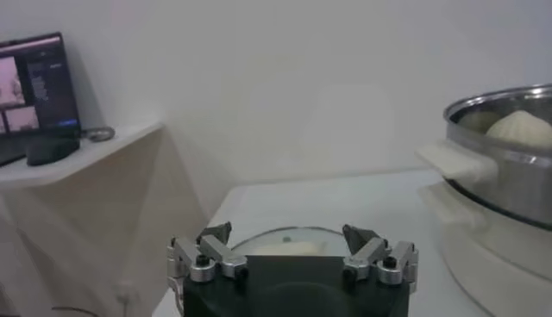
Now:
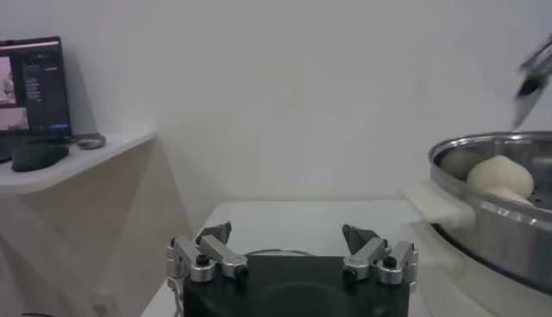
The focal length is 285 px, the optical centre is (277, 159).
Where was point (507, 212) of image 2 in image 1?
[534, 159]
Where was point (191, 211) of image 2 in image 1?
[204, 198]
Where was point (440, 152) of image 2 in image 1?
[456, 111]
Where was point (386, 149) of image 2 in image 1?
[397, 121]
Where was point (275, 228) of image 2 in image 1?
[289, 208]
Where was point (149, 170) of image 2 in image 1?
[160, 161]
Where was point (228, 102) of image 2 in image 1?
[233, 85]
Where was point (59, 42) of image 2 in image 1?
[60, 38]
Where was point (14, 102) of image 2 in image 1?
[23, 102]
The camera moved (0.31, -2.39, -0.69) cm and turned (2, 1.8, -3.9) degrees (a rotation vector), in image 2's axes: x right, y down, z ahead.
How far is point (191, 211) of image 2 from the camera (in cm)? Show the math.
In image 1: (204, 198)
Lens distortion: small
Corrected for the turn = (204, 198) rotated by (-2, -1.8, 3.9) degrees = (191, 203)
Shift in y = 203 - 211 = -8 px, too small to triangulate
Depth by eye ~ 81.0 cm
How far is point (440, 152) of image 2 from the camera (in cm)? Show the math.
In image 1: (456, 111)
Lens distortion: small
Corrected for the turn = (456, 111) rotated by (-2, -1.8, 3.9) degrees = (445, 134)
Shift in y = 134 - 152 = -18 px
Pixels from centre = 134 - 159 = -25 px
Depth = (focal length * move down - pixels from centre * move ahead) / shift = (285 * (-2.39) - (-25) * (-0.69)) / (-18) = (-681.15 - 17.25) / (-18) = -698.4 / (-18) = 38.8 cm
